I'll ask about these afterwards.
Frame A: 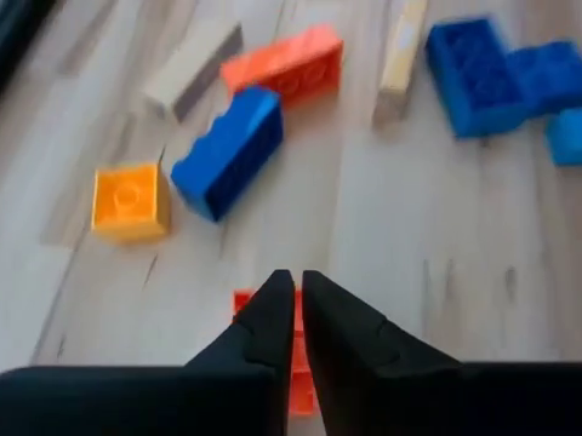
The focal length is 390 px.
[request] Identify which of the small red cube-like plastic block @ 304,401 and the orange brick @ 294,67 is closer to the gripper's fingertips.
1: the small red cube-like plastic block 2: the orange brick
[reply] 1
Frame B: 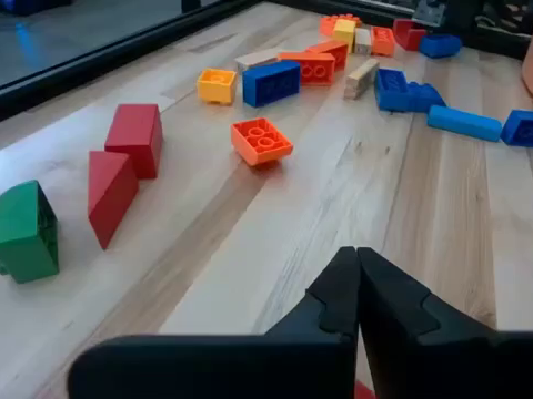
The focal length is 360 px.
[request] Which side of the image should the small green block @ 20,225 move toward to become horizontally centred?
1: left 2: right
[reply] 2
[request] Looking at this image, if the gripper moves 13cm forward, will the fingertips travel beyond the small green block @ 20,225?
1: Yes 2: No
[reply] 1
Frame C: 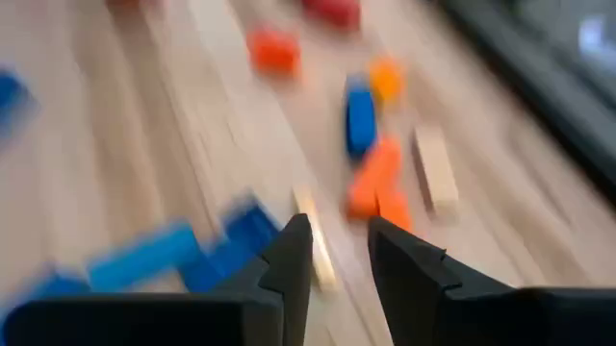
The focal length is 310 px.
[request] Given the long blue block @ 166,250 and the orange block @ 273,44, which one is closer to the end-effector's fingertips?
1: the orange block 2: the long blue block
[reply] 2
